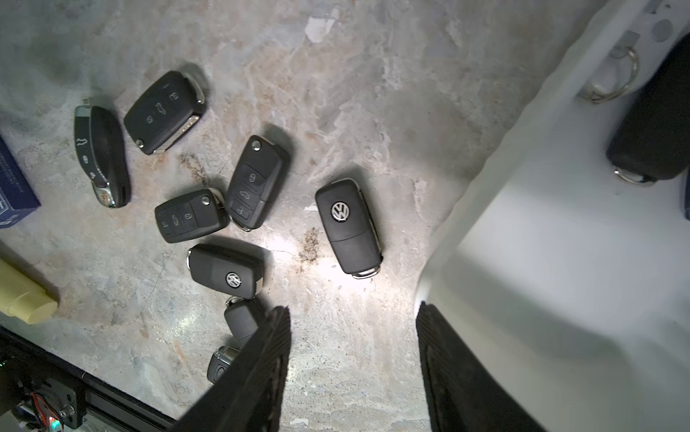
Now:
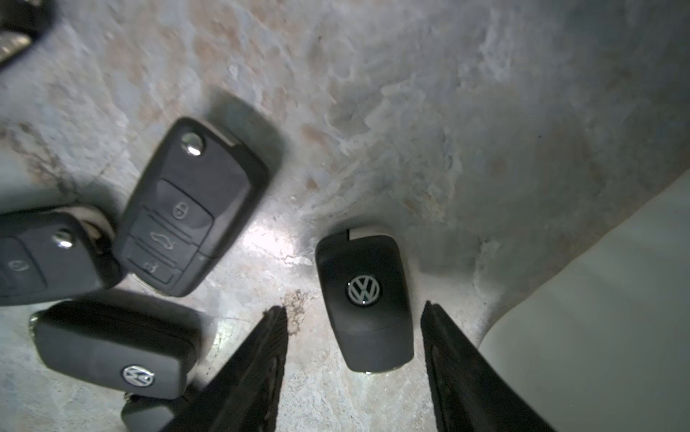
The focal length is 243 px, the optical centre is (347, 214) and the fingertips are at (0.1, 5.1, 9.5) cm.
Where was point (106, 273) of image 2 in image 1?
[221, 220]
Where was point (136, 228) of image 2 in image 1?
[234, 190]
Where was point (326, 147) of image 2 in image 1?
[317, 141]
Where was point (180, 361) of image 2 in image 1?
[253, 271]
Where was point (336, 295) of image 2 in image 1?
[326, 215]
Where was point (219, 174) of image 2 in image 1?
[267, 157]
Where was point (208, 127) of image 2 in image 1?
[263, 138]
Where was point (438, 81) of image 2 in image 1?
[366, 97]
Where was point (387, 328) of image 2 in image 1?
[357, 236]
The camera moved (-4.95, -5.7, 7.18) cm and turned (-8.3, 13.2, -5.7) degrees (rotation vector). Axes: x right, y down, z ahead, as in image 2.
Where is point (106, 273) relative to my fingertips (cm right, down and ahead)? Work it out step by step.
Same point in image 1: (221, 220)
Lens distortion: small
With the camera's turn undone = (221, 220) rotated by (8.3, -13.2, 5.7) degrees = (138, 164)
Parallax in y = 164 - 273 = -109 px
Pixels from centre = 164 - 214 = -50 px
Depth = (focal length * move down - pixels from centre * move ahead) / parallax = (243 * (-5.7) - (-50) * 7.18) / (-109) = (-1385.1 - (-359)) / (-109) = -1026.1 / (-109) = 9.4 cm
Right of the camera = (x - centre x) * depth / focal length = (106 - 347) * 9.4 / 243 = -9.3 cm
Down from the camera = (y - centre y) * depth / focal length = (273 - 214) * 9.4 / 243 = 2.3 cm
Offset = (right, down, depth) - fingertips = (-9.3, 2.3, 9.4) - (0.1, 5.1, 9.5) = (-9.4, -2.8, -0.1) cm
Between the fingers? no
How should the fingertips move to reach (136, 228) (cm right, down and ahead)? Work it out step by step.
Same point in image 1: (234, 190)
Lens distortion: small
With the camera's turn undone = (234, 190) rotated by (8.3, -13.2, 5.7) degrees = (157, 130)
Parallax in y = 130 - 228 = -98 px
Pixels from centre = 130 - 214 = -84 px
Depth = (focal length * move down - pixels from centre * move ahead) / parallax = (243 * (-5.7) - (-84) * 7.18) / (-98) = (-1385.1 - (-603.12)) / (-98) = -781.98 / (-98) = 8.0 cm
Right of the camera = (x - centre x) * depth / focal length = (136 - 347) * 8.0 / 243 = -6.9 cm
Down from the camera = (y - centre y) * depth / focal length = (228 - 214) * 8.0 / 243 = 0.5 cm
Offset = (right, down, depth) - fingertips = (-6.9, 0.5, 8.0) - (0.1, 5.1, 9.5) = (-7.0, -4.6, -1.5) cm
Between the fingers? no
